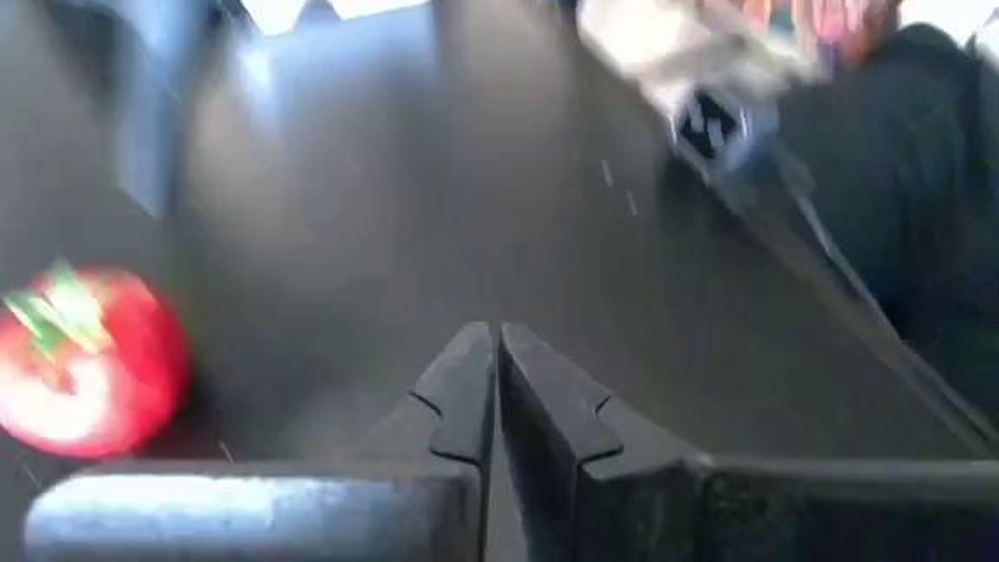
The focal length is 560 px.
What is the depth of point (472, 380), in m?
0.078
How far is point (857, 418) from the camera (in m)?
0.257
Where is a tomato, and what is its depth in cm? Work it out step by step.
Location: (80, 351)
Opposite edges: (16, 297), (152, 433)
Span in pixels = sqrt((152 - 16)**2 + (433 - 297)**2) = 192 px
Physical span ~ 7.2 cm
Depth = focal length * physical span / span in pixels = 560 * 7.2 / 192 = 21.0 cm
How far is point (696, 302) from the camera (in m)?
0.292
